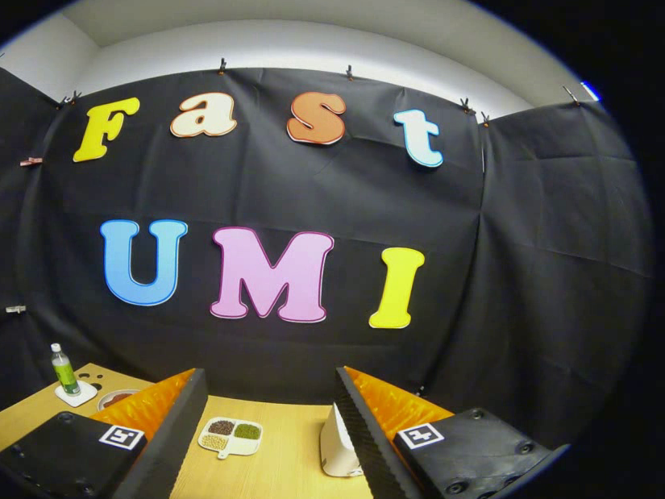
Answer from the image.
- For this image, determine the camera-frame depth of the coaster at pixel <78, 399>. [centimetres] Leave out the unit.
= 37
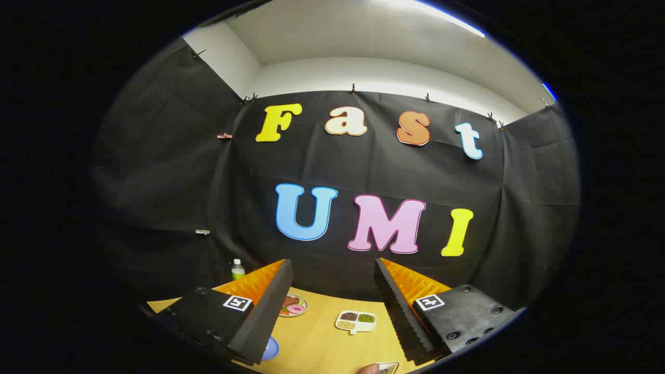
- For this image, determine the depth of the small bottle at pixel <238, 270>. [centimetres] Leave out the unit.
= 60
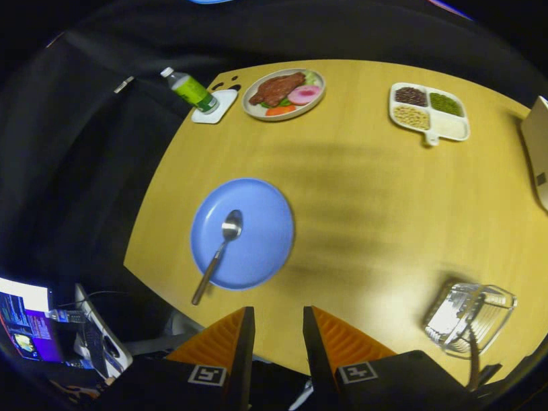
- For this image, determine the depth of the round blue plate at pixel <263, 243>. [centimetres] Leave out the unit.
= 36
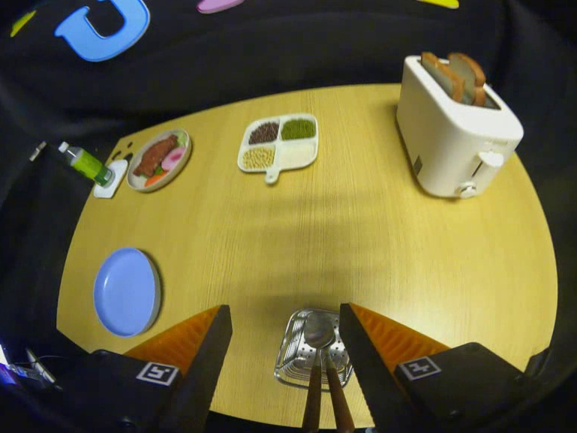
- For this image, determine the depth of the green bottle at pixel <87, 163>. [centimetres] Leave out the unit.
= 51
